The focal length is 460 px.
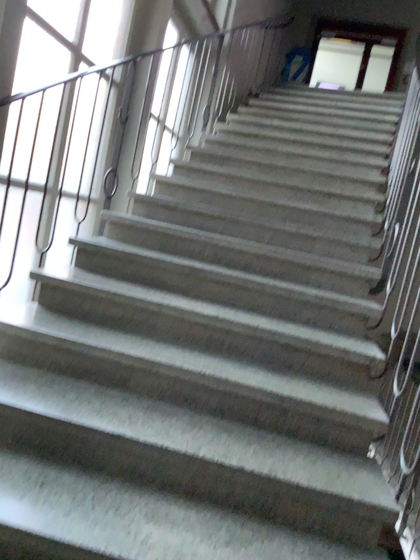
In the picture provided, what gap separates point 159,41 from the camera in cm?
357

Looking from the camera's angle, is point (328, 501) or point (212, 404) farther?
point (212, 404)

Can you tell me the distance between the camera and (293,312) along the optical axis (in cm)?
228

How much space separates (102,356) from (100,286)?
46 cm

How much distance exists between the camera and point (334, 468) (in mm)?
1556

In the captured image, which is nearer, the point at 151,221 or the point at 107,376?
the point at 107,376

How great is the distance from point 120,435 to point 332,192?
2493 millimetres

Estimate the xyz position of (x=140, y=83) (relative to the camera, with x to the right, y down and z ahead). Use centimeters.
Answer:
(-46, -126, 306)

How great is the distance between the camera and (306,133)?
4383 millimetres

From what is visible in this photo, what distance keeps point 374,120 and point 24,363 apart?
4.01m

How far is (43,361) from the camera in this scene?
6.06ft

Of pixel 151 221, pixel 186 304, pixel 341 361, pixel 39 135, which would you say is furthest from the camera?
pixel 151 221

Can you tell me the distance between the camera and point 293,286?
2.38 metres

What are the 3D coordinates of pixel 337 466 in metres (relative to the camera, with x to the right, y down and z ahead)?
(0.43, 0.65, 1.58)

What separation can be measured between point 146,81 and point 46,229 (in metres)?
1.34

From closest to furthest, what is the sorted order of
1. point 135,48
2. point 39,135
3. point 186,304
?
1. point 186,304
2. point 39,135
3. point 135,48

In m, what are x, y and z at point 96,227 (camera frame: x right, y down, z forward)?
(-0.67, -0.27, 2.75)

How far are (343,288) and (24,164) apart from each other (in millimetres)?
1714

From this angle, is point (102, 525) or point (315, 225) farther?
point (315, 225)

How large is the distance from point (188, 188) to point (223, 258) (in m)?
1.00

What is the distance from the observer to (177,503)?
1.43 metres

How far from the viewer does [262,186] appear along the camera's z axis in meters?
3.44

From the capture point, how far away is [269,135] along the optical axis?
171 inches
